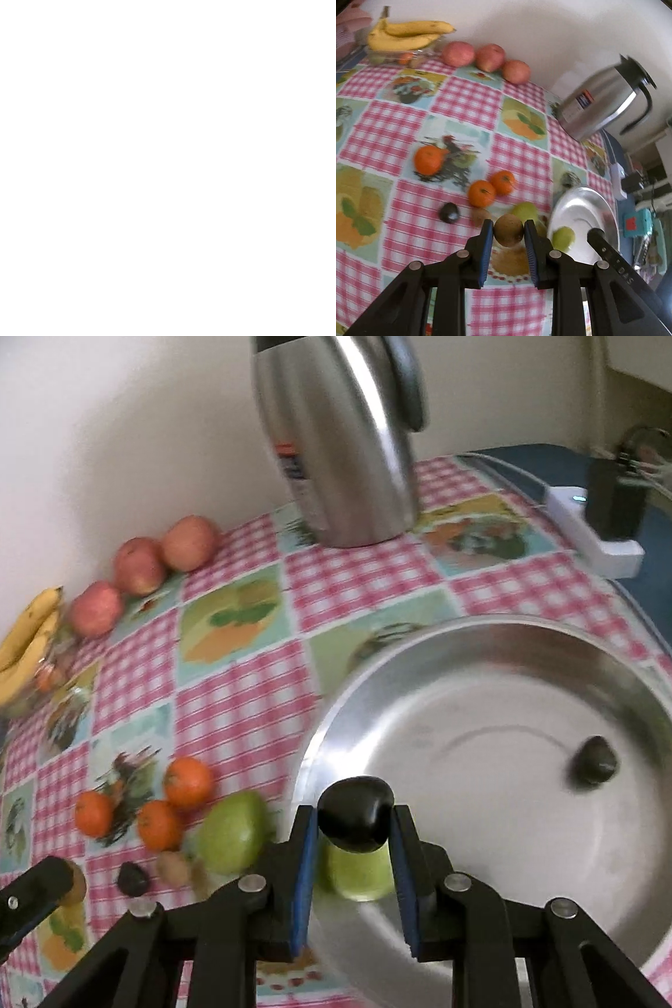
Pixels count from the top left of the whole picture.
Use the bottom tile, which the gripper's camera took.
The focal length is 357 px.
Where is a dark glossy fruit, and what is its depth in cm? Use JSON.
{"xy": [353, 810], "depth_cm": 11.6}
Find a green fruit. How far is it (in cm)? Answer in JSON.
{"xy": [356, 872], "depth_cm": 15.8}
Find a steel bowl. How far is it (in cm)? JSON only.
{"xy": [467, 631], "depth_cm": 20.3}
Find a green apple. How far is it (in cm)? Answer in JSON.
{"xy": [234, 834], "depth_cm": 18.4}
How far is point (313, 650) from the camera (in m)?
0.265
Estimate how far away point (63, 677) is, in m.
0.369
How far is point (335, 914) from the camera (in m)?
0.161
